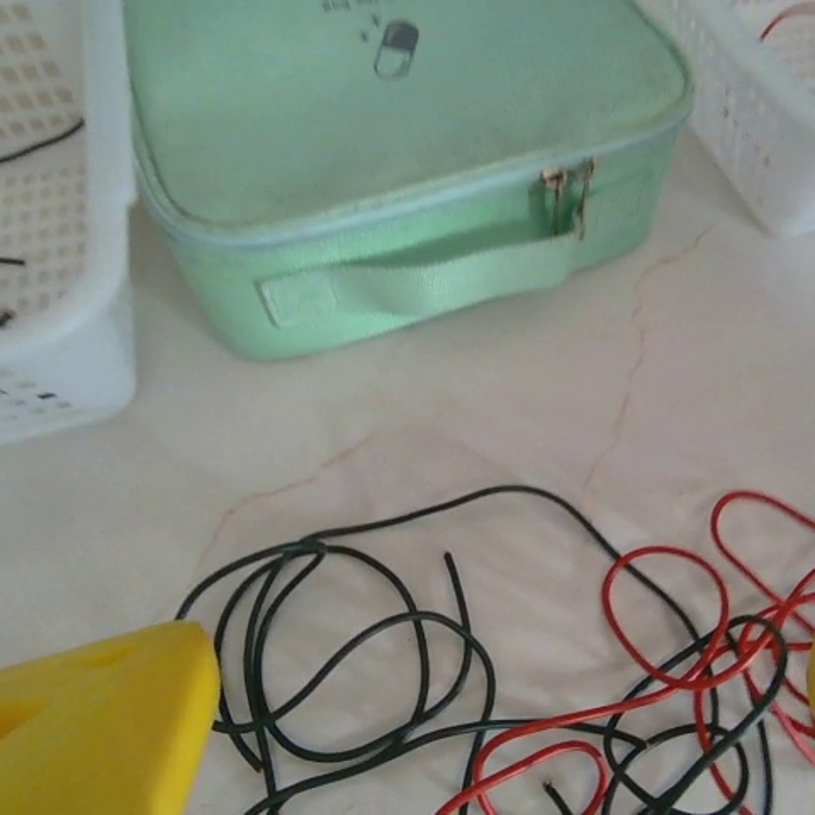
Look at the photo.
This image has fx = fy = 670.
Query: Would the part of the white basket at column 41, row 63 survive a crop that discards the right half of the image?
A: yes
B: no
Result: A
Query: For a narrow frame that holds only half the photo, left or right, which half should go in so the part of the white basket at column 41, row 63 is included?
A: left
B: right
Result: A
